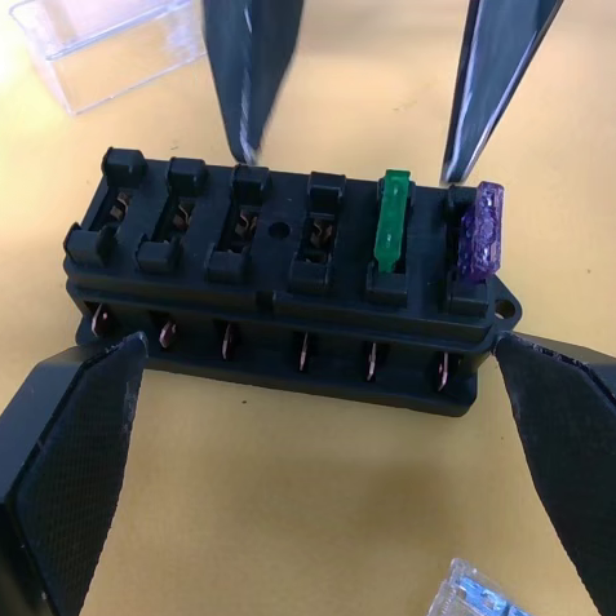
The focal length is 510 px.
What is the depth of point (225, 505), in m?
0.11
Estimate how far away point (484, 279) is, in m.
0.10
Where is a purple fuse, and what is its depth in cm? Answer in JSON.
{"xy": [481, 235], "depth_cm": 10.4}
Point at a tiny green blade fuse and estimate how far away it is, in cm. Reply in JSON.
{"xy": [397, 180], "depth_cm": 11.2}
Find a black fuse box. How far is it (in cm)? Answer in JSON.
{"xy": [248, 277], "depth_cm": 11.2}
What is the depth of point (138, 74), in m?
0.18
